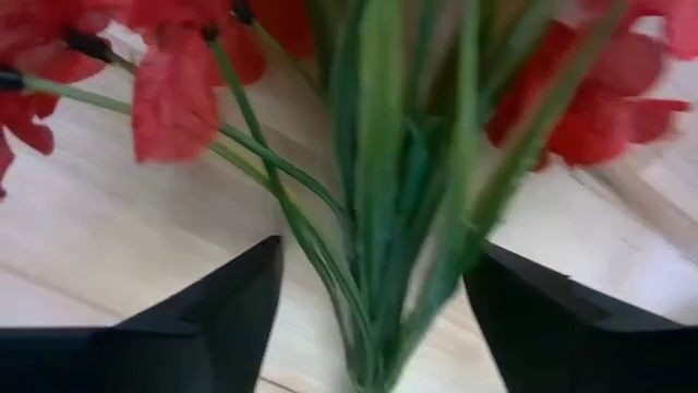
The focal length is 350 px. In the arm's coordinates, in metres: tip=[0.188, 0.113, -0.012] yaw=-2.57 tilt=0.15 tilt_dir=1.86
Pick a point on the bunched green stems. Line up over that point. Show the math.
Bunched green stems: pixel (371, 218)
Where the gripper would land: (380, 253)
Gap right in the picture ≈ -0.004 m
Gap up in the picture ≈ 0.025 m
Picture right, in the arm's axes = (cos(yaw), sin(yaw)) = (cos(-2.57), sin(-2.57)) = (-0.841, -0.541)
Picture up, in the arm's axes = (-sin(yaw), cos(yaw)) = (0.541, -0.841)
Move = gap right × picture right + gap up × picture up = -0.004 × (-0.841, -0.541) + 0.025 × (0.541, -0.841) = (0.017, -0.019) m
Goal = tip + move = (0.188, 0.113) + (0.017, -0.019) = (0.205, 0.094) m
Distance to move = √(0.017² + (-0.019)²) = 0.025 m
Lined up before moving (within 0.02 m)? 0.025 ≥ 0.02, so no
